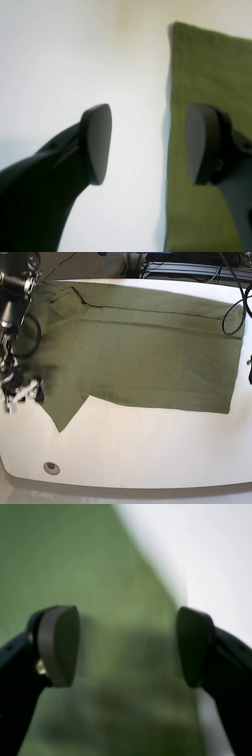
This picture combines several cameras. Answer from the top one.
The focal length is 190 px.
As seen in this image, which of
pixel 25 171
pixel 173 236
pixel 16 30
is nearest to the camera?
pixel 25 171

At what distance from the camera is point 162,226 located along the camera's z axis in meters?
0.183

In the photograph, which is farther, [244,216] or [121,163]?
[121,163]

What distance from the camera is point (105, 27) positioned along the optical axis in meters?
0.241

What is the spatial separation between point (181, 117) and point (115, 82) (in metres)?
0.085

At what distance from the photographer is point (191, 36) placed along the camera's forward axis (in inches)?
9.29

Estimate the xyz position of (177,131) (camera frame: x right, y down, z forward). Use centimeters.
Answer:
(5.7, 0.7, 20.5)

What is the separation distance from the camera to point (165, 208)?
0.187m

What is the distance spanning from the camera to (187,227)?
7.14 inches

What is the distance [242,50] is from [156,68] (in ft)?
0.400

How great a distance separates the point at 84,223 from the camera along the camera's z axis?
0.187 m

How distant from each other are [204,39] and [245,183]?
0.223m

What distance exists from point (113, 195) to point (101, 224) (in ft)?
0.093

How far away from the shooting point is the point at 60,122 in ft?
0.696

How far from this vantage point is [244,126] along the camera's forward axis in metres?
0.207

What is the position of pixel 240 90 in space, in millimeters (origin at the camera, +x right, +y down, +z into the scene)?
(142, -45, 218)

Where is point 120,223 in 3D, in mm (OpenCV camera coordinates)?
(-5, 94, 185)

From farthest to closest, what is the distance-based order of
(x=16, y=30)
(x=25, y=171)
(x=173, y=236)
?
(x=16, y=30) > (x=173, y=236) > (x=25, y=171)

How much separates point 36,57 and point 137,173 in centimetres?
17.3

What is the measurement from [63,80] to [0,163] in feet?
0.343

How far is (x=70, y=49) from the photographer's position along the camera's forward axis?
0.235 metres

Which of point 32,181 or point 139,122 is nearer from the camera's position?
point 32,181

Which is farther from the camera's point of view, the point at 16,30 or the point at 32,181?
the point at 16,30
